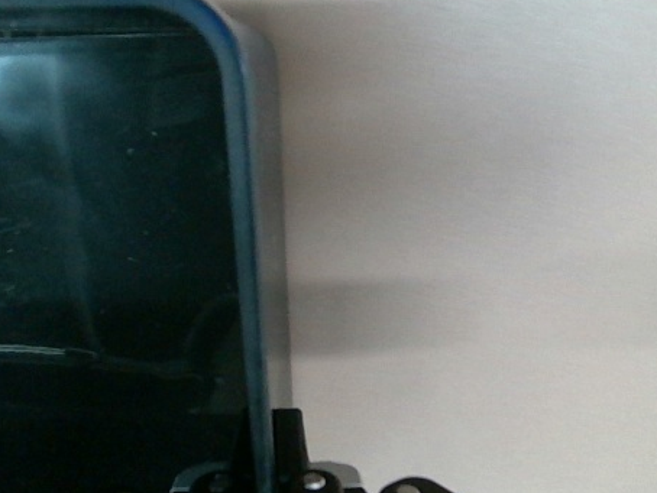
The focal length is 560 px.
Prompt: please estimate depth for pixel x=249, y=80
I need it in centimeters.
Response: About 9.3 cm

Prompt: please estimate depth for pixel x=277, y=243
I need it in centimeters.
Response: About 18.3 cm

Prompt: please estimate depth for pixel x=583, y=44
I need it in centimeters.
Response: About 17.1 cm

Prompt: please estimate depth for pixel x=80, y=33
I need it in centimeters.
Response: About 17.1 cm

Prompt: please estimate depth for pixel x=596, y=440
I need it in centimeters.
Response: About 23.0 cm

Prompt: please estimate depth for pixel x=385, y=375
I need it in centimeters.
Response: About 22.0 cm

